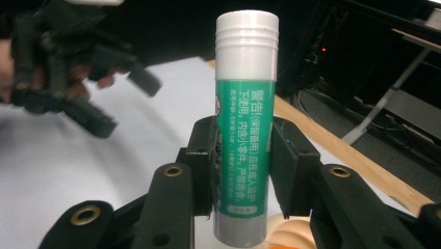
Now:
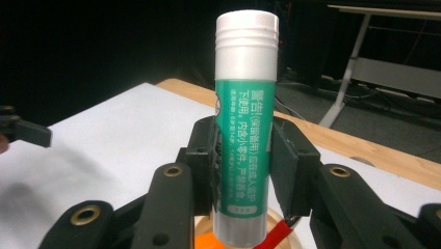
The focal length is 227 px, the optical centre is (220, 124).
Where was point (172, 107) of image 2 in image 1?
hidden
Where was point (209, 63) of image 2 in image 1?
hidden
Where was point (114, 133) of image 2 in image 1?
[165, 101]
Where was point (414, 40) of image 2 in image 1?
out of view
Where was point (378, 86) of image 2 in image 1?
[406, 123]
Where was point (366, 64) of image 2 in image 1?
[405, 99]
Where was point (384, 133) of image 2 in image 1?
[397, 171]
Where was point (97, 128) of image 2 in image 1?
hidden
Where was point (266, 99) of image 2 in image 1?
moved
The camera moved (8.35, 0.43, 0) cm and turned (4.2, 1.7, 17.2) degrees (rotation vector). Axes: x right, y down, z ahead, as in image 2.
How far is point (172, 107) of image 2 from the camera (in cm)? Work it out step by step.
Match in image 1: hidden, so can't triangulate
Depth by eye: about 52.5 cm
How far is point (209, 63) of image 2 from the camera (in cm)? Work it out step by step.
Match in image 1: hidden, so can't triangulate
Depth by eye: about 163.4 cm
